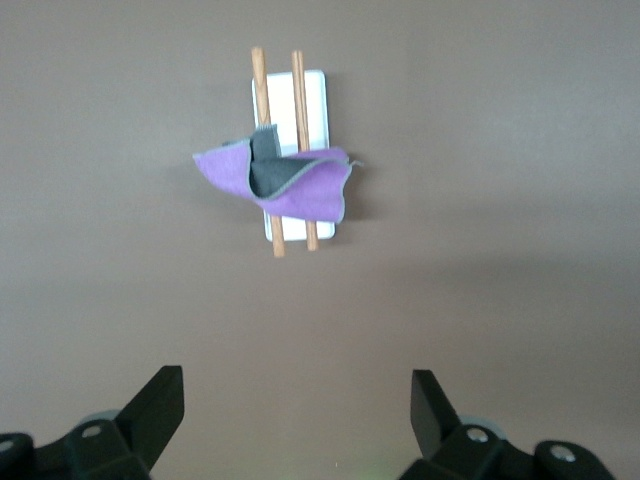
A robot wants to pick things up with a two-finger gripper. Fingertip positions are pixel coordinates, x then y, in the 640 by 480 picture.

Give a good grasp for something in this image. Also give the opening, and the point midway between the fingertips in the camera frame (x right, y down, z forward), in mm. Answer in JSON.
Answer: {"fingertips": [[258, 211], [295, 144]], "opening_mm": 90, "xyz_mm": [-55, -78, 458]}

